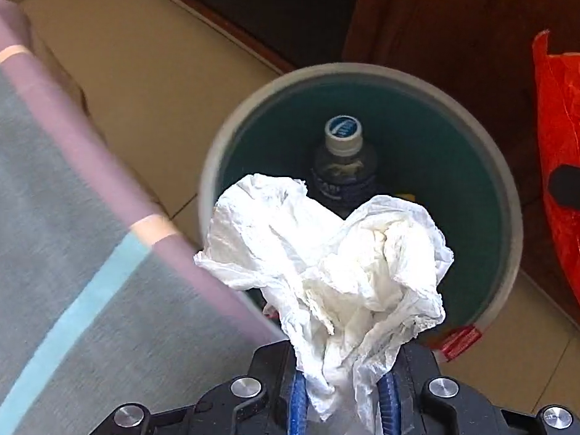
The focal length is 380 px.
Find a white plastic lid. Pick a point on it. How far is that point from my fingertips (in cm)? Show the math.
Where the fingertips would meet: at (338, 321), depth: about 13.1 cm
White plastic lid: at (342, 132), depth: about 30.6 cm
Forward = object depth - fingertip depth = 30.6 - 13.1 = 17.5 cm
Right of the fingertips: about 0.2 cm
Down from the fingertips: about -10.9 cm
Straight-line distance = sqrt(forward^2 + right^2 + down^2) = sqrt(17.5^2 + 0.2^2 + (-10.9)^2) = 20.6 cm
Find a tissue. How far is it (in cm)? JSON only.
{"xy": [352, 288], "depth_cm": 10.2}
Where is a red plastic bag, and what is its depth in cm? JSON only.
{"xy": [571, 84], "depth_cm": 14.9}
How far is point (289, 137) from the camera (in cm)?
31.9
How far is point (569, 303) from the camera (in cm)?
61.9
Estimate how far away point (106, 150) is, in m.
0.189
